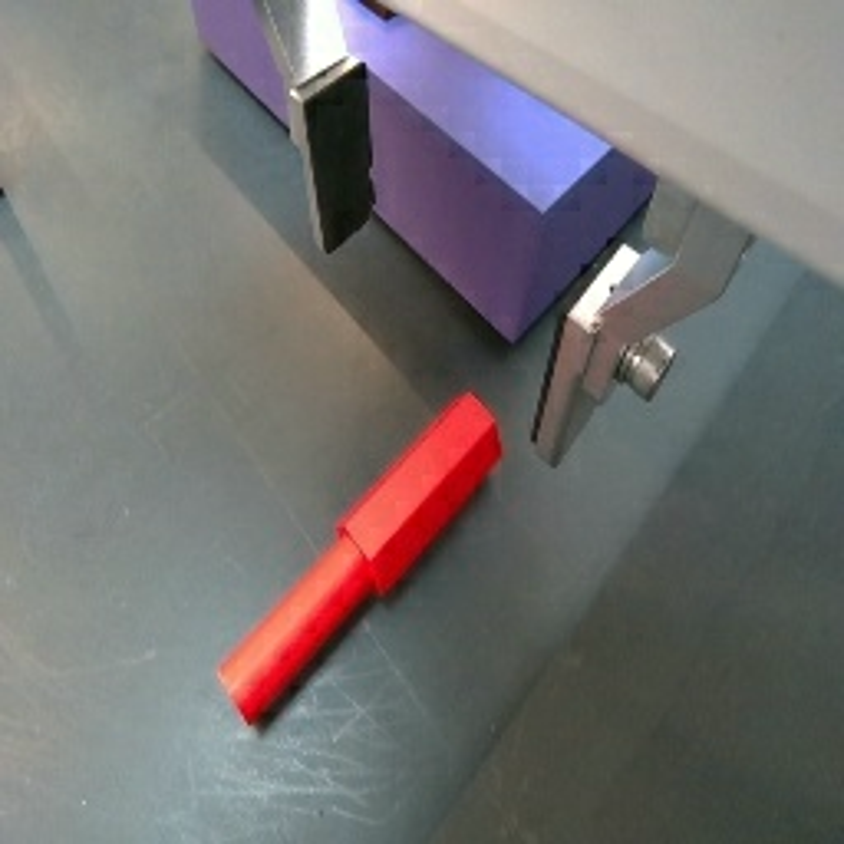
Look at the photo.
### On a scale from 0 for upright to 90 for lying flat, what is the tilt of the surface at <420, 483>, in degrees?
89 degrees

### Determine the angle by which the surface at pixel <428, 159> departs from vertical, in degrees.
1 degree

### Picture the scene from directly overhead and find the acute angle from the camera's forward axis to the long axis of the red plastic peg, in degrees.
42 degrees

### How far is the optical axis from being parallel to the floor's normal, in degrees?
34 degrees

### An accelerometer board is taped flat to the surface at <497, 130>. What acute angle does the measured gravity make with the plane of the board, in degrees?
89 degrees

